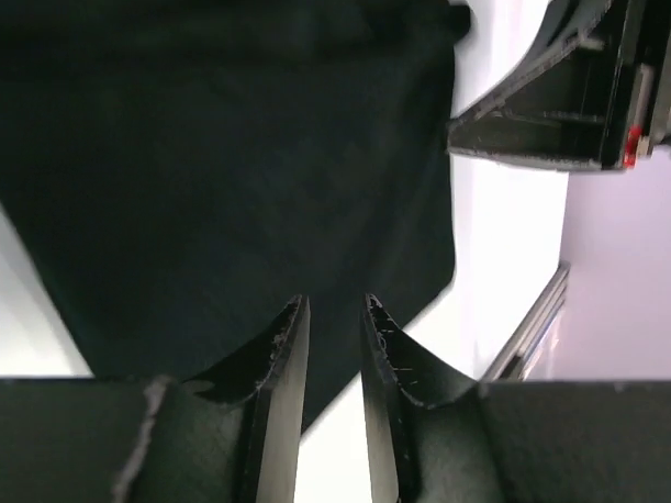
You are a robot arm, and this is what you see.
Find the depth of the shirt at (x=256, y=186).
About 17.7 centimetres.
What is the distance between the camera and the black cloth at (x=222, y=163)?
The black cloth at (x=222, y=163) sits about 16.3 centimetres away.
What's the camera's distance to the point at (x=623, y=331)?
I'd estimate 70.8 centimetres.
Is the point at (x=624, y=355) further back in the scene than the point at (x=648, y=256)?
Yes.
distance camera the point at (x=664, y=231)
Roughly 59.0 centimetres.
